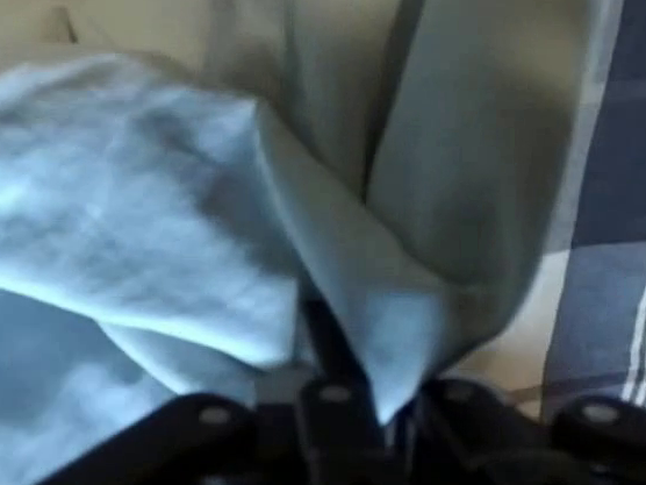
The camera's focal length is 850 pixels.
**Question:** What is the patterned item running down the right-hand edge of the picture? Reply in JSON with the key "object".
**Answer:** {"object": "checked fabric"}

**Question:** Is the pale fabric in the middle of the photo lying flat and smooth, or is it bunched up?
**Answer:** It is bunched up, with loose folds.

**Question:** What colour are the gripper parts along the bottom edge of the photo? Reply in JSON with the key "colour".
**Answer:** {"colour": "black"}

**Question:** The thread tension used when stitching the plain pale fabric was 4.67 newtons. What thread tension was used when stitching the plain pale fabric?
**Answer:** 4.67 newtons

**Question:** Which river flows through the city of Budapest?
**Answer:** The Danube flows through Budapest.

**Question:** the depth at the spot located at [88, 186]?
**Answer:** Close to 18 centimeters.

